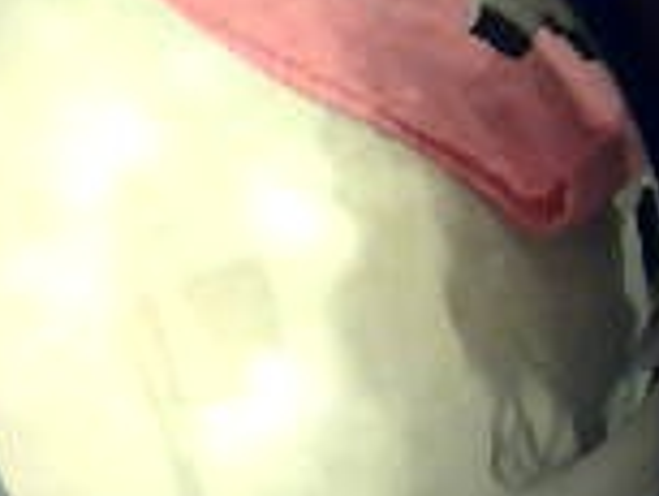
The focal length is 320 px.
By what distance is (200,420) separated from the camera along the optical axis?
110mm

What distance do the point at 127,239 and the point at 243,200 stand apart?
0.05 metres

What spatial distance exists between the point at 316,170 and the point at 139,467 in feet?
0.47

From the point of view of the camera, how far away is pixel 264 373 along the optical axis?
11.1 cm

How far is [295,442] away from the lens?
0.11 m

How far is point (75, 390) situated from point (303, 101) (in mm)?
160

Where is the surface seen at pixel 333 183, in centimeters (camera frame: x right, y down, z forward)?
(0.2, -2.0, 11.4)

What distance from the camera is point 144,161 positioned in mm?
116

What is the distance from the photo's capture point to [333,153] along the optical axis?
0.375 feet

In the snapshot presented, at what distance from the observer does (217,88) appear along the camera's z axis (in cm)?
11.7

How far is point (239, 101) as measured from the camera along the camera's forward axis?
0.12 metres

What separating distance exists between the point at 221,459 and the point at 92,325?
83 millimetres

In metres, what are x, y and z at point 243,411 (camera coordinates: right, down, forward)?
(-0.026, 0.059, 0.110)

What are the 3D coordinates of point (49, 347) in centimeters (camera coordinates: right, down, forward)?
(-13.3, 4.5, 11.4)

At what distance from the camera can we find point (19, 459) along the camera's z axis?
0.358ft

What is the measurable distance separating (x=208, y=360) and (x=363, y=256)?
0.06 m

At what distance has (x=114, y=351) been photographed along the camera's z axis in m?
0.11
